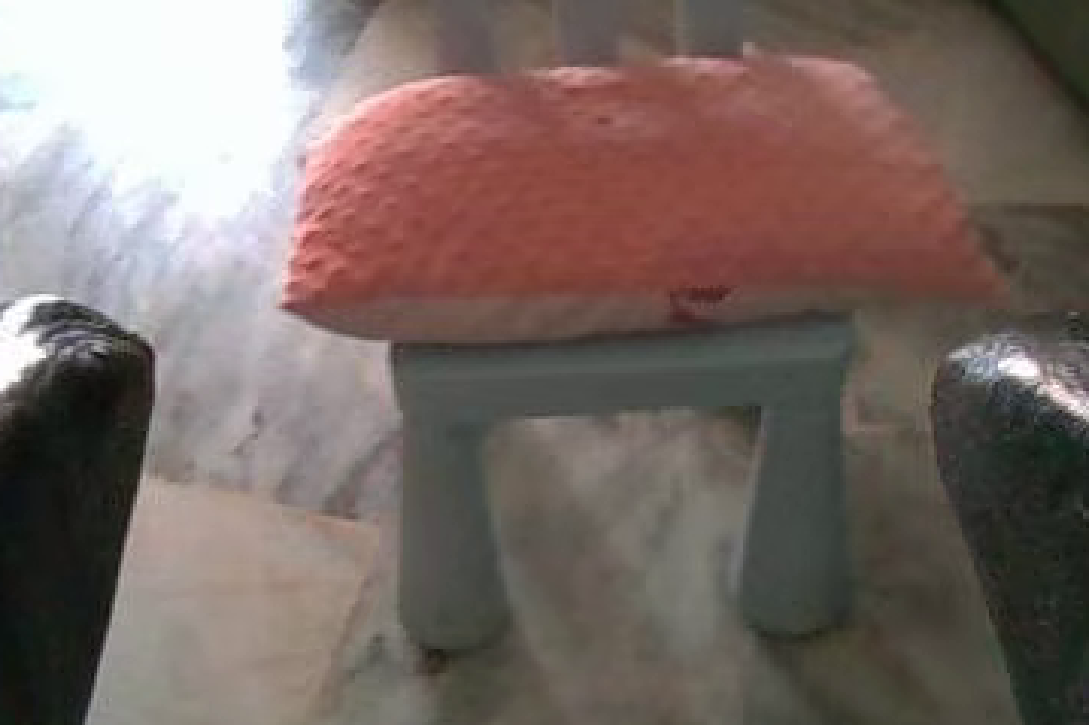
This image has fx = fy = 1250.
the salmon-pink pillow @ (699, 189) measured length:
0.40 metres
